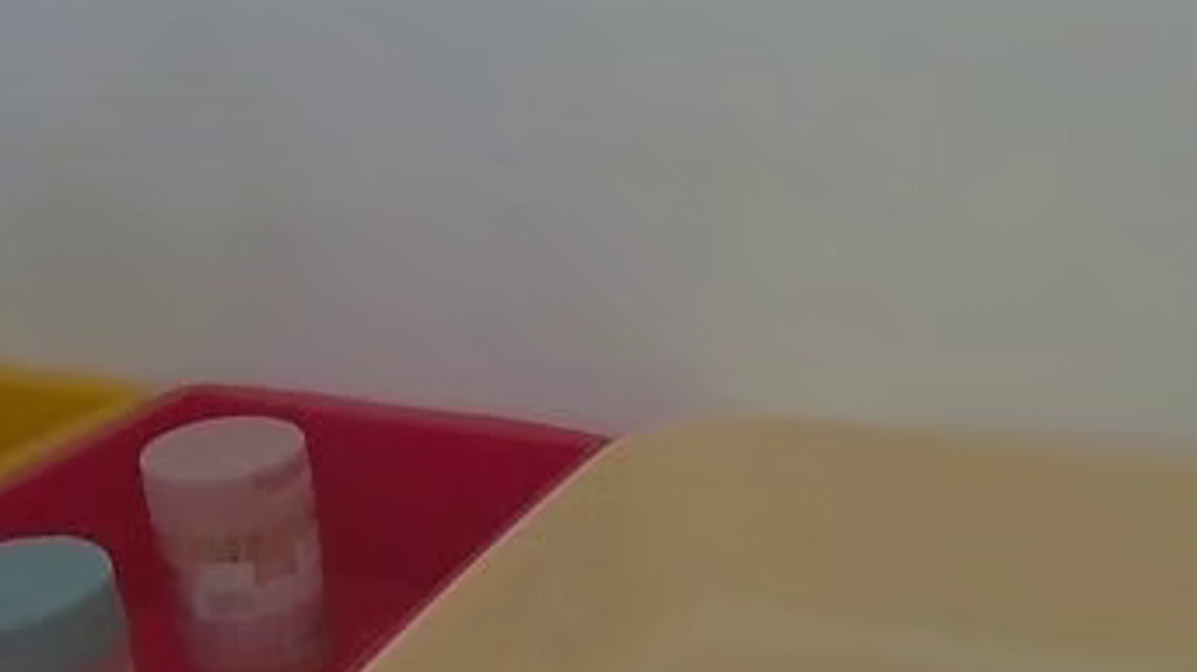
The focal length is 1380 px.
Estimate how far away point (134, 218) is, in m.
0.515
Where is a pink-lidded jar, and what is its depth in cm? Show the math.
Pixel: (229, 481)
Opposite edges: (172, 568), (317, 542)
Apparent size = sqrt((317 - 172)^2 + (568 - 542)^2) = 147 px
Actual size: about 4.3 cm
Depth = focal length * actual size / apparent size = 1380 * 4.3 / 147 = 40.4 cm
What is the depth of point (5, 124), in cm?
51.4
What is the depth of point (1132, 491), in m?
0.429
